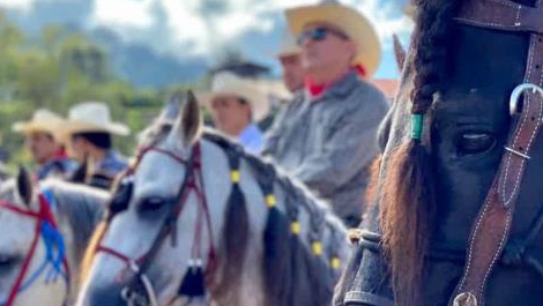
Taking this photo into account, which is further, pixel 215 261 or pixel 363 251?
pixel 215 261

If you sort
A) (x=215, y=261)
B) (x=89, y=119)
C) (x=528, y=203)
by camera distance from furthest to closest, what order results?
(x=89, y=119) > (x=215, y=261) > (x=528, y=203)

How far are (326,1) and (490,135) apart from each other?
15.1 ft

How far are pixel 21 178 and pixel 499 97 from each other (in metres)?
4.95

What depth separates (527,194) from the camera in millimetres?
1854

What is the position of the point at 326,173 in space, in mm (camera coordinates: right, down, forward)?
(282, 107, 5383)

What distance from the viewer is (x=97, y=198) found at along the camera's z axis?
260 inches

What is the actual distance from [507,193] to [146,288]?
3101mm

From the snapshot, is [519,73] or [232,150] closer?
[519,73]

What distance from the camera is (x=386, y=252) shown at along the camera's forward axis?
1.94 m

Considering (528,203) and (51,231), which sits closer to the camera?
(528,203)

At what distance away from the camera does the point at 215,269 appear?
15.3 feet

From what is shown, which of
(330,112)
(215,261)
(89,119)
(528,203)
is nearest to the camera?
(528,203)

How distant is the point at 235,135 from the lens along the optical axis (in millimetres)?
7689

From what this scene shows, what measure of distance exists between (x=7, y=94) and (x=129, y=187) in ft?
213

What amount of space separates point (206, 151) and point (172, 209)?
1.01ft

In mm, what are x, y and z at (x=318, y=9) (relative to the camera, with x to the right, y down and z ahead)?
(282, -861, 6316)

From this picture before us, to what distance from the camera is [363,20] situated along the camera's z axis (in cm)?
616

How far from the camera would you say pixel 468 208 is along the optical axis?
187 cm

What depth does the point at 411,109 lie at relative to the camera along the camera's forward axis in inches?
77.5

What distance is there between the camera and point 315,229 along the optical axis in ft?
15.1

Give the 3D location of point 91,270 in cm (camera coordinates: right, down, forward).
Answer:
(-81, 53, 481)

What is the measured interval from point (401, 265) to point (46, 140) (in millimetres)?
8903
